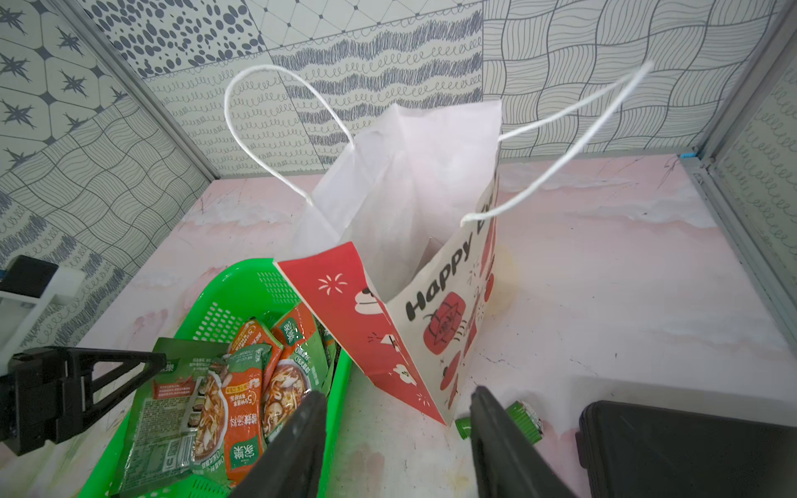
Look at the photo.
the bag at pixel (361, 274) or the packet at pixel (164, 417) closer to fingers
A. the packet B. the bag
B.
